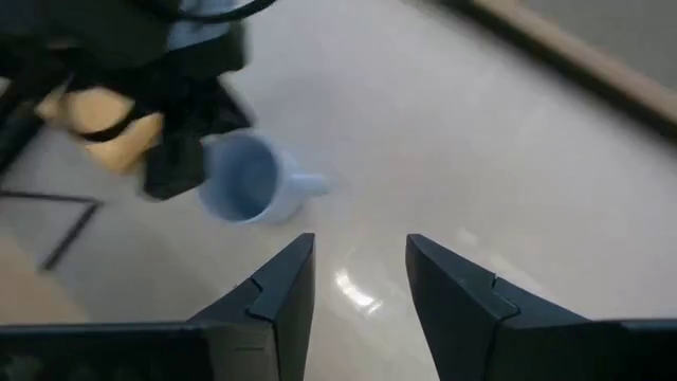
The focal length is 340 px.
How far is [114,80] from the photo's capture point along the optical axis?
0.219m

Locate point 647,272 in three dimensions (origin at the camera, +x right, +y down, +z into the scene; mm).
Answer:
(301, 78, 328)

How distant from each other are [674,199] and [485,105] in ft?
0.657

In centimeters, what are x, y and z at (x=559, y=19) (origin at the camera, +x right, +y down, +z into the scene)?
(24.4, -18.7, 37.1)

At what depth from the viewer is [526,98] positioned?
0.367m

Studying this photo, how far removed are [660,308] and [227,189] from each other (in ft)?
1.434

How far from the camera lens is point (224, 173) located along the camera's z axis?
0.354 metres

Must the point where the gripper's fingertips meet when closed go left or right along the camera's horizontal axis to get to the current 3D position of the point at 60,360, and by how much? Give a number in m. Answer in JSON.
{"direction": "left", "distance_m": 0.039}

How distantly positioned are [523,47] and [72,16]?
1.317ft

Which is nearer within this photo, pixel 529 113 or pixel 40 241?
pixel 529 113

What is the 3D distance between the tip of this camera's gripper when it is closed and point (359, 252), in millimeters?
270

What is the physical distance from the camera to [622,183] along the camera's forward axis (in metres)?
0.341

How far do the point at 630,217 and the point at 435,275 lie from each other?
14.38 inches

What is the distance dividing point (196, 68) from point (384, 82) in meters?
0.232

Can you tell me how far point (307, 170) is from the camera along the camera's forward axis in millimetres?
395

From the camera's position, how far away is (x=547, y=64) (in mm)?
367

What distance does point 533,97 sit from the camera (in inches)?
14.39

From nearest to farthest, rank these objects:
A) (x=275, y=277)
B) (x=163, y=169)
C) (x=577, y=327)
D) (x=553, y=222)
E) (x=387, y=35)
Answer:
(x=577, y=327) → (x=275, y=277) → (x=163, y=169) → (x=553, y=222) → (x=387, y=35)

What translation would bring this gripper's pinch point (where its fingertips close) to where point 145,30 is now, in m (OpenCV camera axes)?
(-0.125, -0.115, 0.095)

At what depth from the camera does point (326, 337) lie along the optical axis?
0.367 meters

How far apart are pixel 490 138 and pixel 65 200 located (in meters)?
0.531

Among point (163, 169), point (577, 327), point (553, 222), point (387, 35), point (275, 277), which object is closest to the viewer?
point (577, 327)

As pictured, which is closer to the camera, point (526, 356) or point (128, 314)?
point (526, 356)

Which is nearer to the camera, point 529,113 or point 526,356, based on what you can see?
point 526,356

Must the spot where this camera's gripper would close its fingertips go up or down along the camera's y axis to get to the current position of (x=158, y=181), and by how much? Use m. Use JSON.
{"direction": "up", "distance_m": 0.026}

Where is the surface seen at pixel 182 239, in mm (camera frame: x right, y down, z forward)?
(-183, 58, 410)

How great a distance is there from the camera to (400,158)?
1.249 ft
